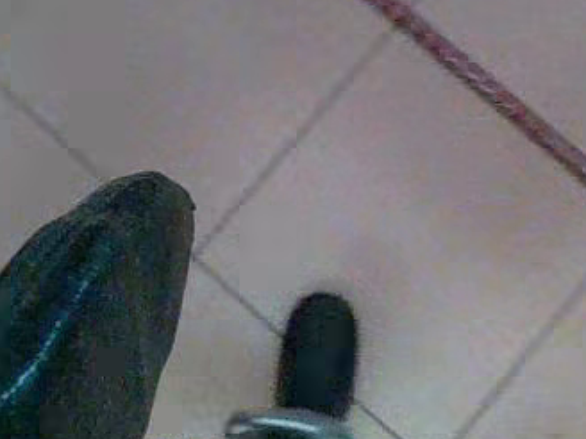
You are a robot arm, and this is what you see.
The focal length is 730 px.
point (59, 327) or point (381, 125) nearer to camera
Return JSON.

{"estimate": "point (59, 327)"}

how far between point (381, 125) and point (410, 97)
Report lengths in m. Return JSON.

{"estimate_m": 0.038}

What's the straight distance from point (249, 357) over to point (429, 156), in m? Return JSON.

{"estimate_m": 0.245}

